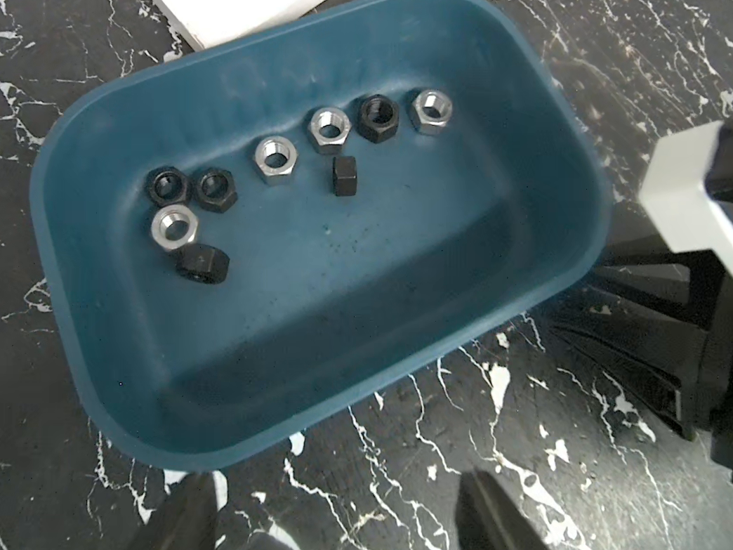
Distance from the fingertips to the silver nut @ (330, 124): twenty-three centimetres.
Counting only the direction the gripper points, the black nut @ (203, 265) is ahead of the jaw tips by fourteen centimetres.
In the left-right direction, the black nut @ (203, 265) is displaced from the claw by seven centimetres left.
